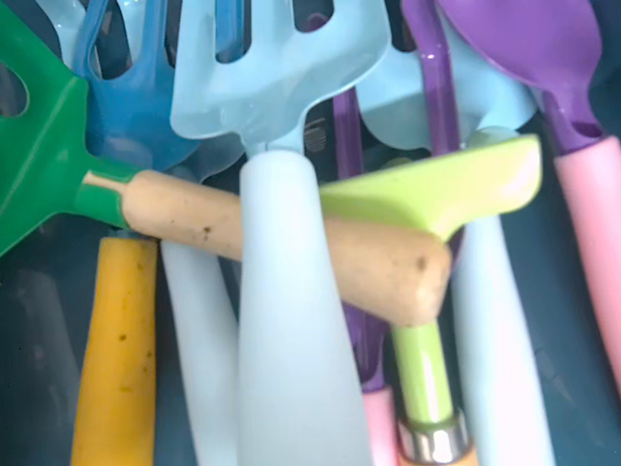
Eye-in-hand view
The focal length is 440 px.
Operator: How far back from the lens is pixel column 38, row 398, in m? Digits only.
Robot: 0.151
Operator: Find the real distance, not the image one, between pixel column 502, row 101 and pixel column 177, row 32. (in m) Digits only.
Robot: 0.114
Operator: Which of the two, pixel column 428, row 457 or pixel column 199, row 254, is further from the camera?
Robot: pixel column 199, row 254
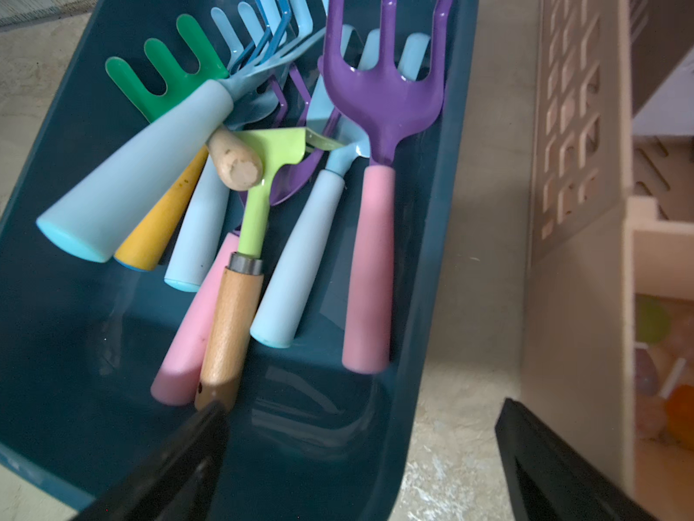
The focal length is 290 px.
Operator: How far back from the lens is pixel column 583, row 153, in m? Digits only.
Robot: 0.107
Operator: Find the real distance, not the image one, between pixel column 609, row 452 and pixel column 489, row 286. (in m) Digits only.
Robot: 0.106
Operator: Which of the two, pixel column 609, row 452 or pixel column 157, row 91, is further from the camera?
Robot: pixel column 157, row 91
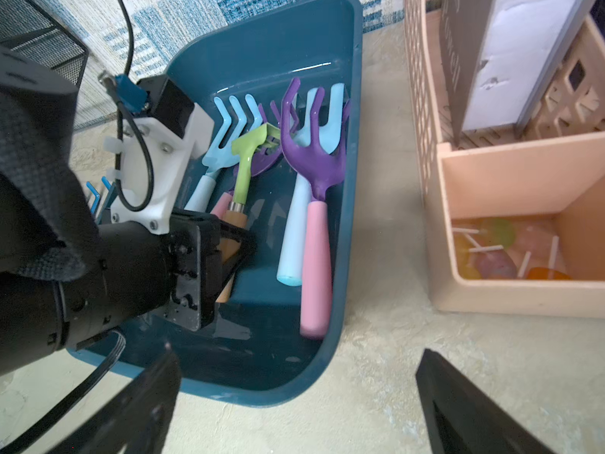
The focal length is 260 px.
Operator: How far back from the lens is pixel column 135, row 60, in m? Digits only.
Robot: 0.424
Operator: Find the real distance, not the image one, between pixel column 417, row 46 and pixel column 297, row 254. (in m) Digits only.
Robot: 0.193
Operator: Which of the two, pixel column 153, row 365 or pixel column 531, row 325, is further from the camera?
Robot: pixel column 531, row 325
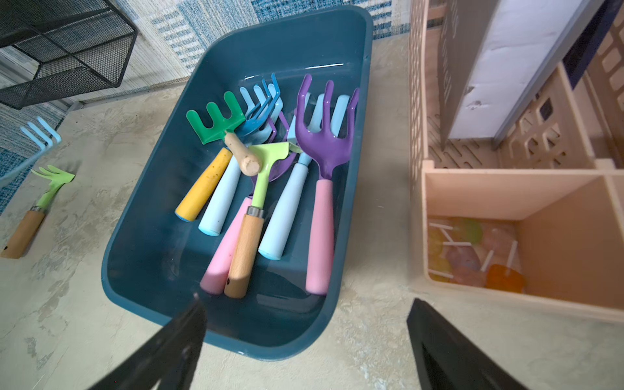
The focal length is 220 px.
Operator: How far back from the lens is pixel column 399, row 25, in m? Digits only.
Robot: 0.342
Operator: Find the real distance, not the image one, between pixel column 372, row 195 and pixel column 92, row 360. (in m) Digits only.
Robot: 0.389
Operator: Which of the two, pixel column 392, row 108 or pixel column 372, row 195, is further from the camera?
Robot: pixel column 392, row 108
